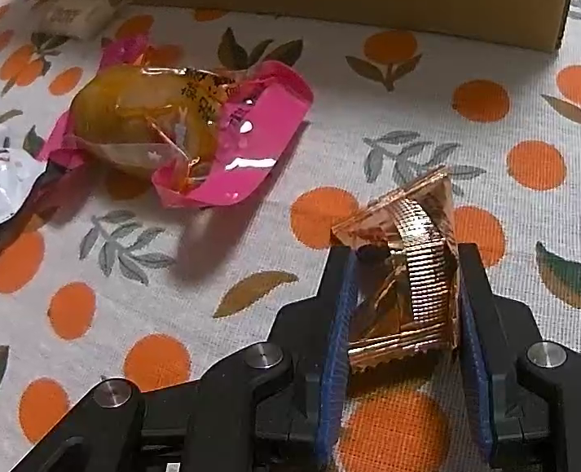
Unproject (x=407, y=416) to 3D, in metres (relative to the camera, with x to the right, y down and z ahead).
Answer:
(0.025, 0.043, 0.111)

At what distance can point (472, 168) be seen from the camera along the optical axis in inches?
5.59

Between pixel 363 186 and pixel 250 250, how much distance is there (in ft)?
0.126

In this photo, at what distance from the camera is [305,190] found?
0.151m

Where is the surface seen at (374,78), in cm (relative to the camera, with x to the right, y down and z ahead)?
(2.9, -5.6, 17.0)

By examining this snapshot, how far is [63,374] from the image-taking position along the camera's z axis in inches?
5.37

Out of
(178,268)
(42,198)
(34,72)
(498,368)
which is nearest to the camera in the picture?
(498,368)

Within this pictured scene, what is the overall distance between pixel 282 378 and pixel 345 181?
0.267 feet

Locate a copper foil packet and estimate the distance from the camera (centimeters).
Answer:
[405,283], 10.7 centimeters

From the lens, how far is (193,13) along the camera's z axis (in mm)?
217

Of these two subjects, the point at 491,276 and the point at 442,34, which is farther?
the point at 442,34

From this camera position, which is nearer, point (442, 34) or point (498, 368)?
point (498, 368)

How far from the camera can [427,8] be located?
0.540 feet

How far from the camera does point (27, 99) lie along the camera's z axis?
0.211 meters

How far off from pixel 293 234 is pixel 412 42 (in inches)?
3.56

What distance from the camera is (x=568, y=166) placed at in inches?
5.26

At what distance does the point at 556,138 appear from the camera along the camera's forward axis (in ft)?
0.457

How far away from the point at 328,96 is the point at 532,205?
0.260ft
